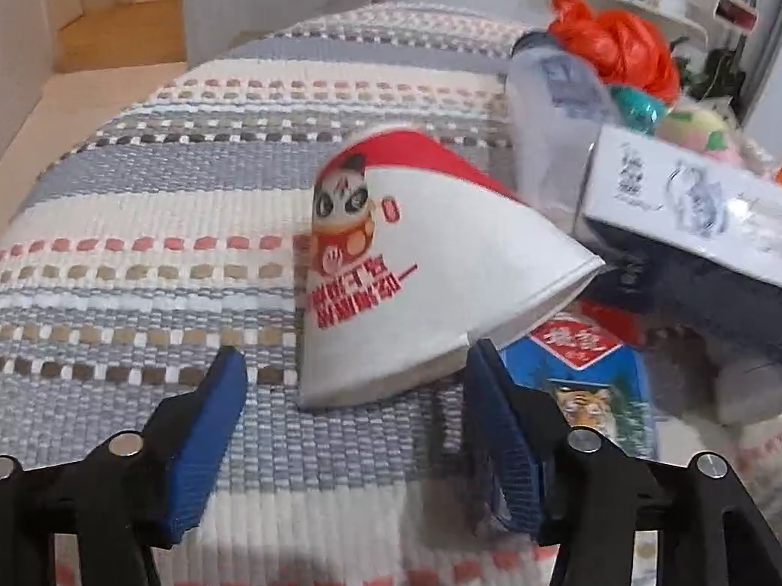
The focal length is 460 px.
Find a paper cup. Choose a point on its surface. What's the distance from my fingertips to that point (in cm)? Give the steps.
Where the fingertips would meet: pixel (359, 358), depth ≈ 13.1 cm
Paper cup: pixel (420, 267), depth ≈ 12.5 cm
Ahead = object depth - fingertip depth = 12.5 - 13.1 = -0.6 cm
Right of the fingertips ≈ 1.7 cm
Down from the fingertips ≈ -2.7 cm
Straight-line distance = √(ahead² + right² + down²) = √((-0.6)² + 1.7² + (-2.7)²) = 3.2 cm
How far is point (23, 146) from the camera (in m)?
1.385
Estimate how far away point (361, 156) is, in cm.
14.3
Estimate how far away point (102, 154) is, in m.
0.199
